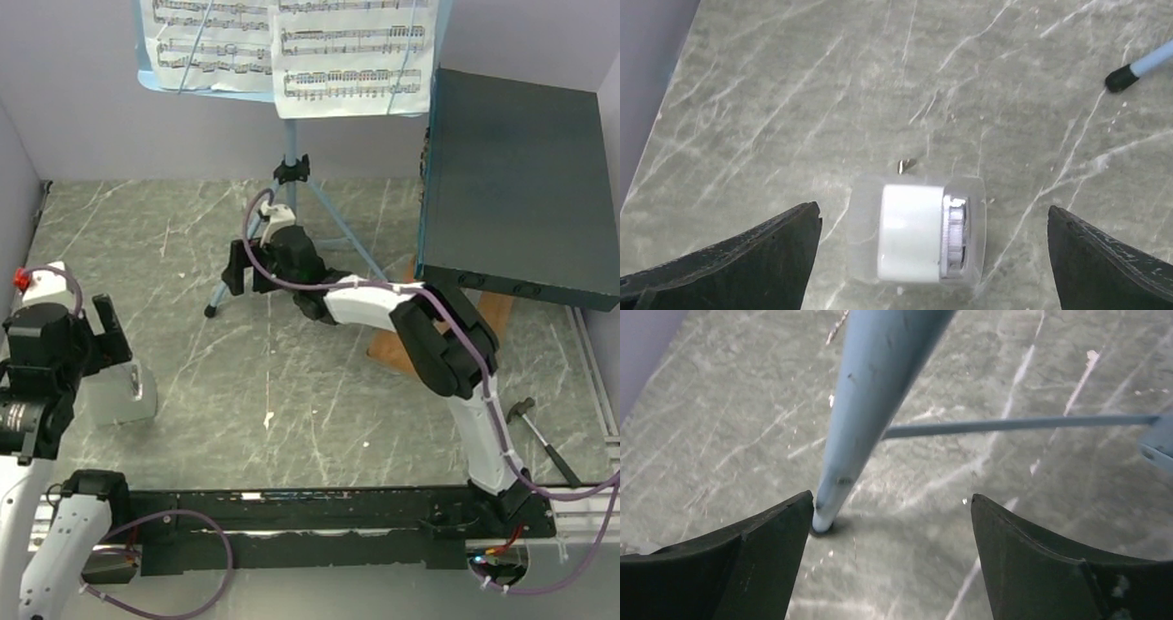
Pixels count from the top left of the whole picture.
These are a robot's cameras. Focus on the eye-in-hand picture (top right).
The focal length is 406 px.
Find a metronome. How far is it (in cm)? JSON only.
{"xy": [917, 233], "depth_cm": 15.5}
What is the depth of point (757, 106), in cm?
35.6
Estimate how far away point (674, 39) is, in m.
0.358
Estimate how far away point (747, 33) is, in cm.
36.5
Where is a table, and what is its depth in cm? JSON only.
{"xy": [786, 80], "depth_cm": 36.1}
